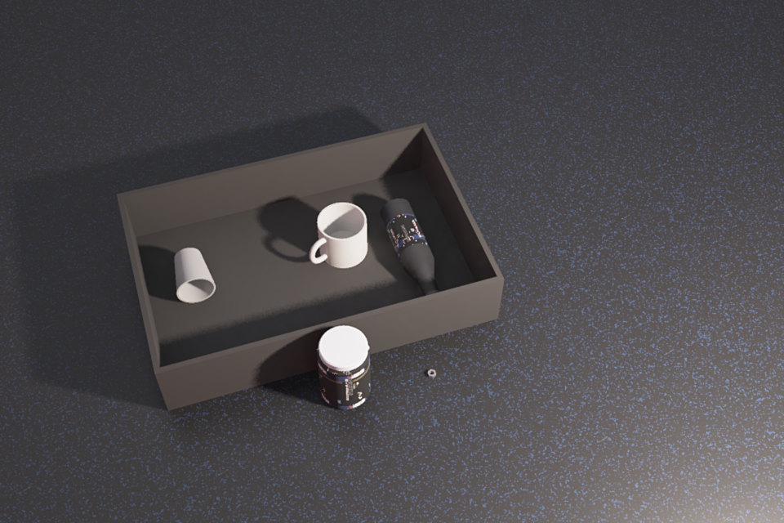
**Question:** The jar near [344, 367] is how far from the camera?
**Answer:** Approx. 1.52 meters

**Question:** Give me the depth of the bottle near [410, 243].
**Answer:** Approx. 1.76 meters

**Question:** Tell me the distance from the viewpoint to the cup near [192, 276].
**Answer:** Approx. 1.70 meters

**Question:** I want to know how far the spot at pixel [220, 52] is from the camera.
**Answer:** Approx. 2.18 meters

